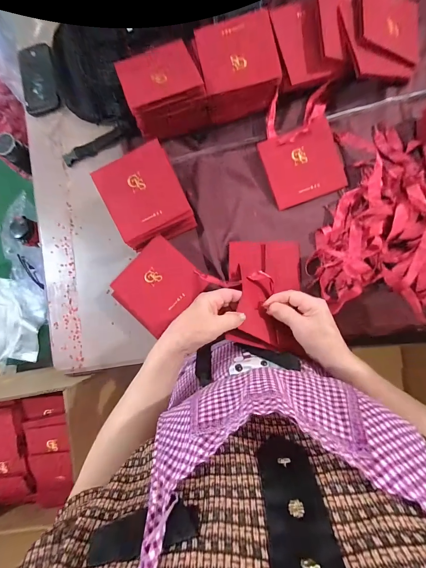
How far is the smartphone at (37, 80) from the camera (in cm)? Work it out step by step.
Edges: (32, 45), (46, 115)
True size across the view ≈ 16.3 cm
Size in the image = √((46 - 32)² + (115 - 45)²) = 71 px
Focal length ≈ 270 px
Distance from the camera = focal length · true size / size in the image = 270 · 16.3 / 71 = 62.0 cm
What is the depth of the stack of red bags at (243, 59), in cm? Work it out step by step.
Edges: (228, 19), (250, 113)
True size across the view ≈ 19.0 cm
Size in the image = √((250 - 228)² + (113 - 19)²) = 97 px
Distance from the camera = focal length · true size / size in the image = 270 · 19.0 / 97 = 52.9 cm
